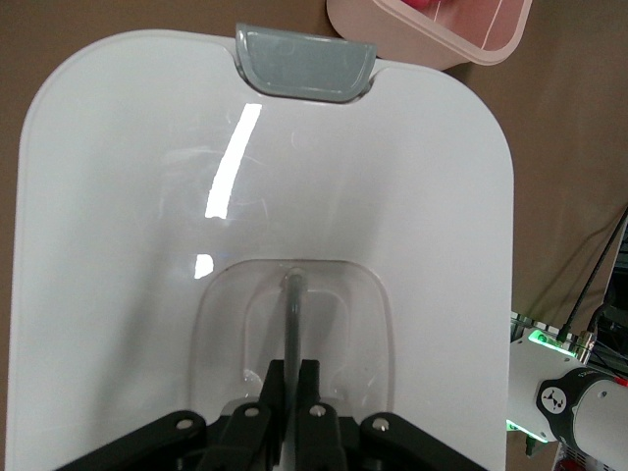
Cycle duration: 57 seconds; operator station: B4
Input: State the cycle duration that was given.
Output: The cycle duration is 57 seconds.
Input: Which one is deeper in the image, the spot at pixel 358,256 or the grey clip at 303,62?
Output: spot at pixel 358,256
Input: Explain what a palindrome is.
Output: A palindrome is a word or phrase that reads the same forwards and backwards.
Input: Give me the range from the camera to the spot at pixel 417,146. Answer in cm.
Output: 18.1
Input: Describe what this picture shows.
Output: A black gripper is over a large white lid with a grey latch, with a pink bin above it and part of a white robot arm with green lights at the right.
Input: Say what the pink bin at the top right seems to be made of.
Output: Plastic
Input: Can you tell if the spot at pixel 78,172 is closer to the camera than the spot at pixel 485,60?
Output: yes
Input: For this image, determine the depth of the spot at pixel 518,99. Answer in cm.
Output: 64.3
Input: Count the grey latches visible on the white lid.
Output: One
